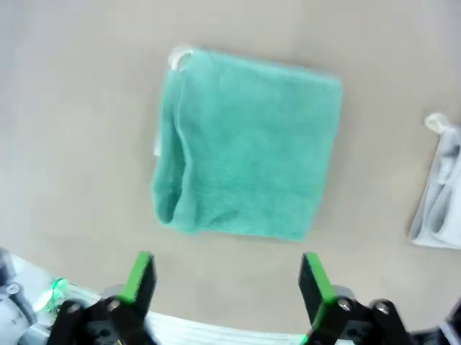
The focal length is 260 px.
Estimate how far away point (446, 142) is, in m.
0.250
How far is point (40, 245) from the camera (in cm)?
35.1
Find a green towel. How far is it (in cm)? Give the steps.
Pixel: (248, 143)
Endpoints: (156, 133), (327, 165)
Size in the image = sqrt((327 - 156)**2 + (165 - 133)**2) = 174 px
Real size ~ 18.0 cm
Distance from the camera = focal length * real size / size in the image = 260 * 18.0 / 174 = 26.9 cm
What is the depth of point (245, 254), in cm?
32.0
